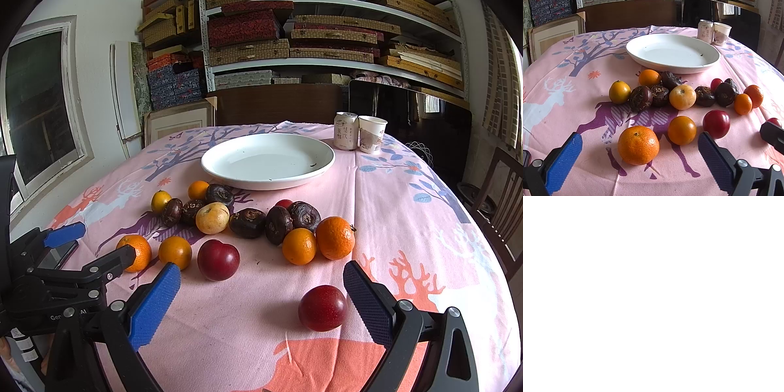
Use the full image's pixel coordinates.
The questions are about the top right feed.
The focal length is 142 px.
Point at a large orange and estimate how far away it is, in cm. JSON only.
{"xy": [638, 145], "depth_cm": 13.9}
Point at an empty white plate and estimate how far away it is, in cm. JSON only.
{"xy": [672, 53], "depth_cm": 38.8}
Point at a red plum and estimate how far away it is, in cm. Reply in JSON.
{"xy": [716, 124], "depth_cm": 15.8}
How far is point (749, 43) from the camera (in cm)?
112.6
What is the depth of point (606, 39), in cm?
54.3
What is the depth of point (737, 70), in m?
0.32
